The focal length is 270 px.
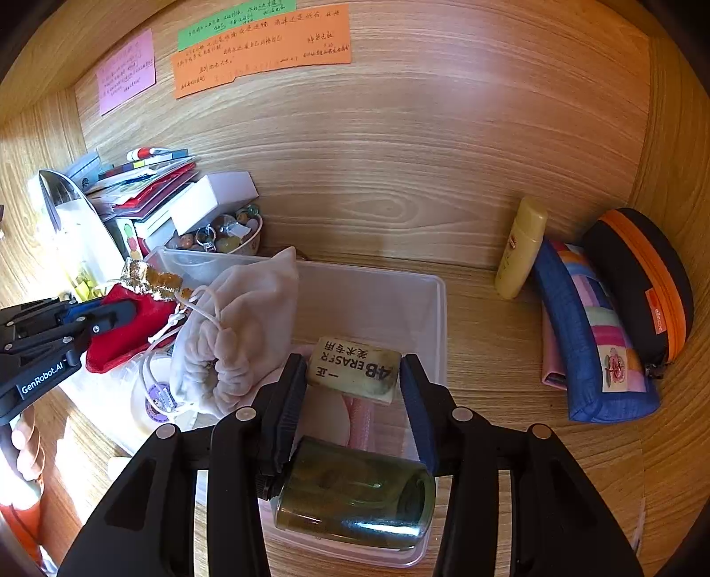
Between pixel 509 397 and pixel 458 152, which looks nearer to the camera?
pixel 509 397

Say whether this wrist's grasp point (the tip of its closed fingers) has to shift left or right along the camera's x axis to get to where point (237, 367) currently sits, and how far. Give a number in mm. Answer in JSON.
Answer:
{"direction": "left", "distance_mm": 53}

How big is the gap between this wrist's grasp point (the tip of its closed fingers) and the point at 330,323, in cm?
9.5

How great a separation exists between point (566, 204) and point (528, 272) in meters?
0.10

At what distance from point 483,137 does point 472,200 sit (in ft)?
0.22

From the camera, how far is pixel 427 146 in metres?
0.22

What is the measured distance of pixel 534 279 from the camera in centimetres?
22.0

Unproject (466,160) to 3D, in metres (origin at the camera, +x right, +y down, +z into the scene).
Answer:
(0.107, -0.125, 0.218)

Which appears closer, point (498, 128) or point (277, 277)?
point (277, 277)

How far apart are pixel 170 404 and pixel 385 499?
0.15m

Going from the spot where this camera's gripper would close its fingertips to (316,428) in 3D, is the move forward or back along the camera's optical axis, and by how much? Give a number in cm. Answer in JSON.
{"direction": "back", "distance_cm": 2.2}

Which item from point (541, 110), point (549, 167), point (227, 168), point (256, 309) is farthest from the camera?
point (227, 168)

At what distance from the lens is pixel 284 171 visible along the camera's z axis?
0.862ft

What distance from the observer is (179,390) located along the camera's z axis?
117mm

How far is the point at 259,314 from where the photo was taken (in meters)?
0.13

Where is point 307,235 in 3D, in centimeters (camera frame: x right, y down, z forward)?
(-5.0, -6.9, 30.9)

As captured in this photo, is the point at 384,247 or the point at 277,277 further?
the point at 384,247

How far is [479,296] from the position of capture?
259mm

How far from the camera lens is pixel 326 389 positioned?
4.33 inches

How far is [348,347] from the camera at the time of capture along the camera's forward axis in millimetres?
118

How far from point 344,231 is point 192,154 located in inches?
8.38

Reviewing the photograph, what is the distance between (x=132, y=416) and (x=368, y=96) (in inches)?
11.83

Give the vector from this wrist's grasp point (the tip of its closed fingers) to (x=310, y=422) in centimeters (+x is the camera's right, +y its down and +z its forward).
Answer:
(-1.8, 1.8, -2.2)

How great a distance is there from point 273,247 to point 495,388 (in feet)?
0.93

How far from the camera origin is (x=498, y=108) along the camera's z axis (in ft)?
0.57

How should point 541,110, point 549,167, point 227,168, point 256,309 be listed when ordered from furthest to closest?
point 227,168
point 549,167
point 541,110
point 256,309

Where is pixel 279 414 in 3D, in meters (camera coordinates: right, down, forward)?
(-0.022, 0.036, 0.076)
